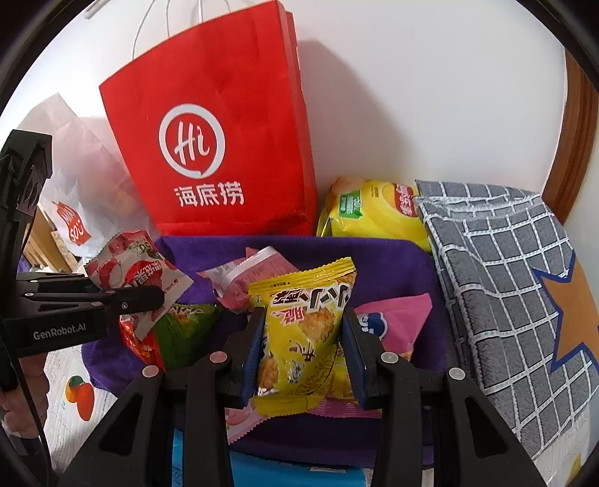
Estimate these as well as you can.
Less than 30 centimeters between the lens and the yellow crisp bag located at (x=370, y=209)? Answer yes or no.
Yes.
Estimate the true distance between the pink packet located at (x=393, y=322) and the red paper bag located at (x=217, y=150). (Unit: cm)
20.8 centimeters.
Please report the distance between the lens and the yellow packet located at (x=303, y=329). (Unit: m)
0.101 meters.
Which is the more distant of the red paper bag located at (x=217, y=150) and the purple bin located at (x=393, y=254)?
The purple bin.
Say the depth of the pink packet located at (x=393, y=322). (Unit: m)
0.139 meters.
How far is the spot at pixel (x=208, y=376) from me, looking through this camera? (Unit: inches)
2.5 inches.
